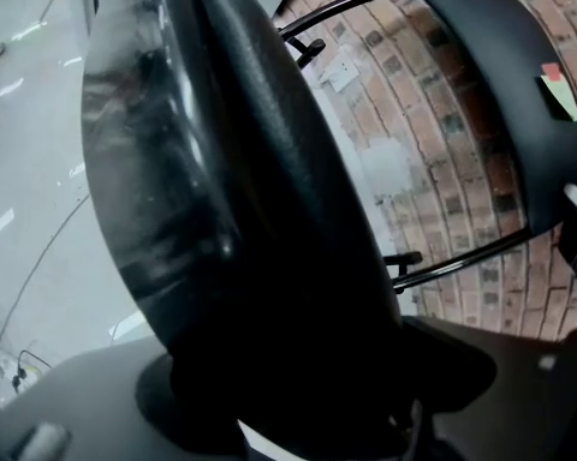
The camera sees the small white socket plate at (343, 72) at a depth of 369 millimeters.
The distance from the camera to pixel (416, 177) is 347 millimeters.
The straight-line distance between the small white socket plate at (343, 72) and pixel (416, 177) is 334 millimeters.
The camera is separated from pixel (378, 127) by 373 millimeters.
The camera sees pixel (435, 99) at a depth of 241 millimeters.
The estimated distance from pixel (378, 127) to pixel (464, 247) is 362 millimeters.
